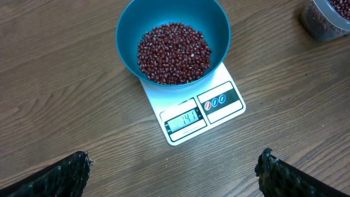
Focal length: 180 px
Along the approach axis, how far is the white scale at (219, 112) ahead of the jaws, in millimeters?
Approximately 201 mm.
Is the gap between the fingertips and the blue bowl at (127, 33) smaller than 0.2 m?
nope
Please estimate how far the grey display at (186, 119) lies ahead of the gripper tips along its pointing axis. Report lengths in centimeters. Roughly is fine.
19 cm from the fingertips.
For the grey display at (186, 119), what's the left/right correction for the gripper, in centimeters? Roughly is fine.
2 cm to the right, roughly.
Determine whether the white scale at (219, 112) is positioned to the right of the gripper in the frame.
yep
